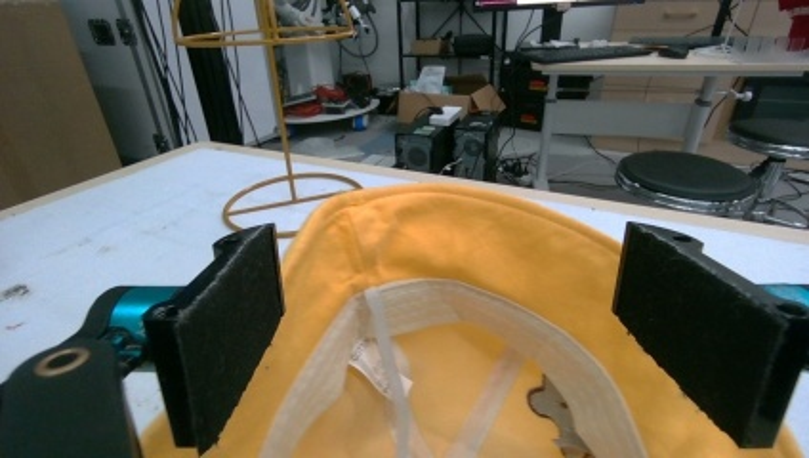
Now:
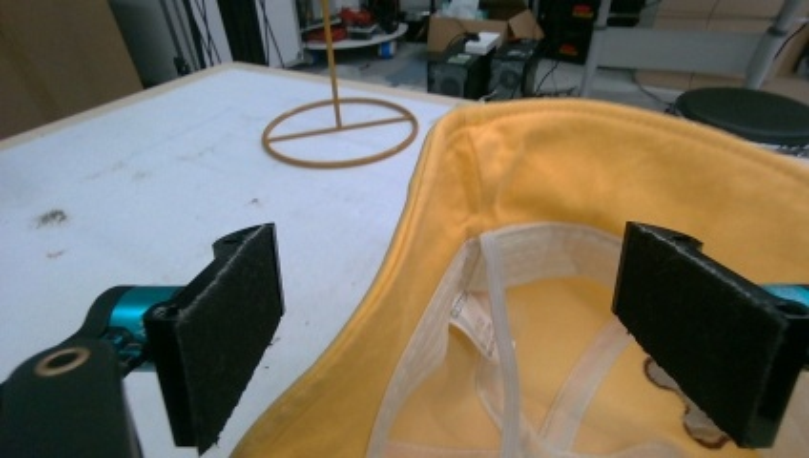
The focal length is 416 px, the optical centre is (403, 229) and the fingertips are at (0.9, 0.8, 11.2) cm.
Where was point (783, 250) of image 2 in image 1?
[589, 292]
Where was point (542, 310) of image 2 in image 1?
[438, 353]
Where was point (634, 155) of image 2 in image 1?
[482, 223]
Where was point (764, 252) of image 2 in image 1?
[577, 294]
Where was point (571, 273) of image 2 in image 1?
[455, 320]
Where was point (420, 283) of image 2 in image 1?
[305, 329]
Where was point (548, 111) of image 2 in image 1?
[415, 192]
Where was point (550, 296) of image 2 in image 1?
[444, 340]
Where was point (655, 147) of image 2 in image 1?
[496, 217]
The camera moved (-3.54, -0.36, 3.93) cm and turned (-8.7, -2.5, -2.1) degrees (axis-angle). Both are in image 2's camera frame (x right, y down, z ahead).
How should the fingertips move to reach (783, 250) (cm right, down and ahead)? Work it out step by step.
In image 1: (589, 292)
Lens distortion: small
Without the rotation = (589, 292) rotated by (8.7, 2.5, 2.1) degrees = (607, 236)
Parallax in x = 607 - 783 = -176 px
Pixels from centre = 607 - 403 = 204 px
Depth = (focal length × move right - pixels from centre × move ahead) / parallax = (416 × (-3.54) - 204 × 3.93) / (-176) = (-1472.64 - 801.72) / (-176) = -2274.36 / (-176) = 12.9 cm
Right of the camera = (x - centre x) × depth / focal length = (783 - 403) × 12.9 / 416 = 11.8 cm
Down from the camera = (y - centre y) × depth / focal length = (250 - 229) × 12.9 / 416 = 0.7 cm
Offset = (right, down, depth) - fingertips = (11.8, 0.7, 12.9) - (0.9, 0.8, 11.2) = (10.9, -0.1, 1.7) cm
Would the fingertips close on that exact spot? no
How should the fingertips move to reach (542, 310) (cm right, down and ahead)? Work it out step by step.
In image 1: (438, 353)
Lens distortion: small
Without the rotation = (438, 353) rotated by (8.7, 2.5, 2.1) degrees = (452, 289)
Parallax in x = 452 - 542 = -90 px
Pixels from centre = 452 - 403 = 49 px
Depth = (focal length × move right - pixels from centre × move ahead) / parallax = (416 × (-3.54) - 49 × 3.93) / (-90) = (-1472.64 - 192.57) / (-90) = -1665.21 / (-90) = 18.5 cm
Right of the camera = (x - centre x) × depth / focal length = (542 - 403) × 18.5 / 416 = 6.2 cm
Down from the camera = (y - centre y) × depth / focal length = (310 - 229) × 18.5 / 416 = 3.6 cm
Offset = (right, down, depth) - fingertips = (6.2, 3.6, 18.5) - (0.9, 0.8, 11.2) = (5.3, 2.8, 7.3) cm
Would the fingertips close on that exact spot? no
